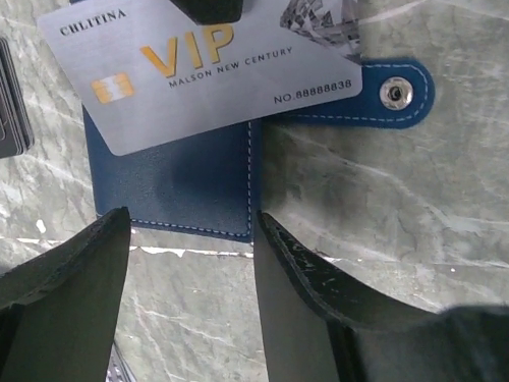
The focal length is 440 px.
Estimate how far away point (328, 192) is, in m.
0.156
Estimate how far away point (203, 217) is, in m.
0.165
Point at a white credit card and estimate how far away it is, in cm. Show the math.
Position in the image: (172, 78)
Opposite edges: (76, 90), (355, 2)
Apparent size = √((355 − 76)² + (90 − 2)²) = 293 px
Physical size ≈ 8.4 cm
Distance = focal length × physical size ÷ apparent size = 440 × 8.4 ÷ 293 = 12.6 cm
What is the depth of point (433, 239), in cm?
14.4
